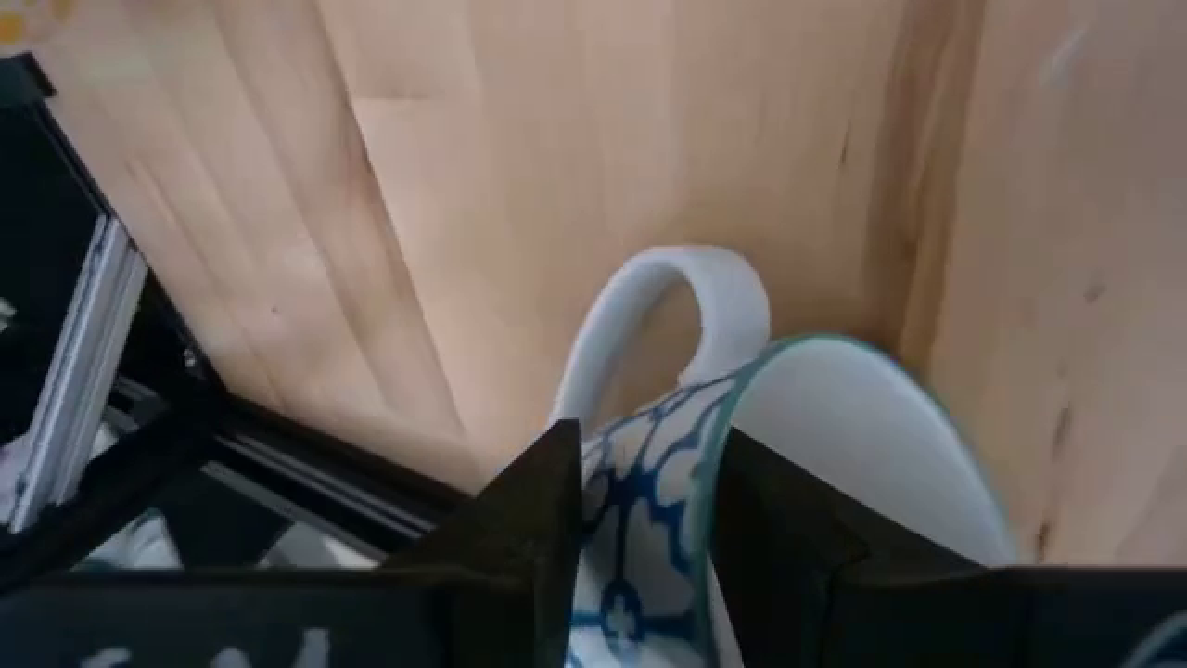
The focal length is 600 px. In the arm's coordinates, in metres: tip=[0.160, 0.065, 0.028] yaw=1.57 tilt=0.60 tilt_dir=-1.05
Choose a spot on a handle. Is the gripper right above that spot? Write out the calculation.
Handle: pixel (668, 299)
Going straight down, the gripper lands at: (732, 317)
Error right in the image ≈ -0.016 m
Error up in the image ≈ 0.001 m
Image right, in the arm's axes = (cos(yaw), sin(yaw)) = (cos(1.57), sin(1.57)) = (0.001, 1.000)
Image up, in the arm's axes = (-sin(yaw), cos(yaw)) = (-1.000, 0.001)
Move = error right × image right + error up × image up = -0.016 × (0.001, 1.000) + 0.001 × (-1.000, 0.001) = (-0.001, -0.016) m
Goal = tip + move = (0.160, 0.065) + (-0.001, -0.016) = (0.159, 0.049) m
Distance to move = √((-0.001)² + (-0.016)²) = 0.016 m
Lined up (within 0.02 m)? 0.016 < 0.02, so yes
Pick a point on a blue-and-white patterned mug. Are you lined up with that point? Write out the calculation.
Blue-and-white patterned mug: pixel (854, 418)
Going straight down, the gripper lands at: (732, 317)
Error right in the image ≈ 0.031 m
Error up in the image ≈ -0.005 m
Image right, in the arm's axes = (cos(yaw), sin(yaw)) = (cos(1.57), sin(1.57)) = (0.001, 1.000)
Image up, in the arm's axes = (-sin(yaw), cos(yaw)) = (-1.000, 0.001)
Move = error right × image right + error up × image up = 0.031 × (0.001, 1.000) + (-0.005) × (-1.000, 0.001) = (0.005, 0.031) m
Goal = tip + move = (0.160, 0.065) + (0.005, 0.031) = (0.165, 0.096) m
Distance to move = √(0.005² + 0.031²) = 0.031 m
Lined up (within 0.02 m)? 0.031 ≥ 0.02, so no
